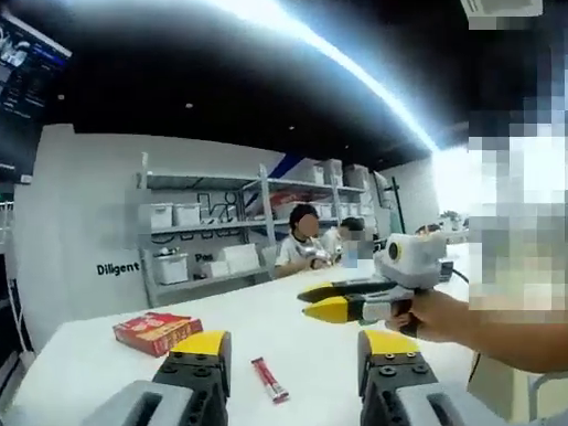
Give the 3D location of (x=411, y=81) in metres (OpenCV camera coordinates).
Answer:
(1.556, -1.694, 2.267)

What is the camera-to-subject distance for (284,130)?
3.444m

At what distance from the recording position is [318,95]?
267.3cm

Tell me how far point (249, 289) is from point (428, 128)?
13.482ft

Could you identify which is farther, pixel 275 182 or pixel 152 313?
pixel 275 182

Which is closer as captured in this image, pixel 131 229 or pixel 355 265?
pixel 355 265

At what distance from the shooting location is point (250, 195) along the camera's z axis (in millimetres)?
3500

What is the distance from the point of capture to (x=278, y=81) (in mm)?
2318

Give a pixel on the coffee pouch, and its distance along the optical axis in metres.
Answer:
[269,380], 0.337 metres

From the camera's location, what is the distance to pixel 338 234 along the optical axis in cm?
259.3

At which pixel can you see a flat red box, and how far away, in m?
(157, 331), 0.503 m

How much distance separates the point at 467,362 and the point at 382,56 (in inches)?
104.28

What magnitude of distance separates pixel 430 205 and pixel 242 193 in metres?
3.954

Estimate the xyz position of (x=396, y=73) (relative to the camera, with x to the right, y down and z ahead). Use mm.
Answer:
(1278, -1677, 2161)

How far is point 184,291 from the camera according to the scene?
2.540 metres

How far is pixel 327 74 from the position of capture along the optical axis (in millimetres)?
2277

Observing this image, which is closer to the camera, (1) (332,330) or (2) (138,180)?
(1) (332,330)

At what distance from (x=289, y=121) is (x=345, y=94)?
3.009ft

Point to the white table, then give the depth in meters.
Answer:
(321,345), 0.460 meters

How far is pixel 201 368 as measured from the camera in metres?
0.072
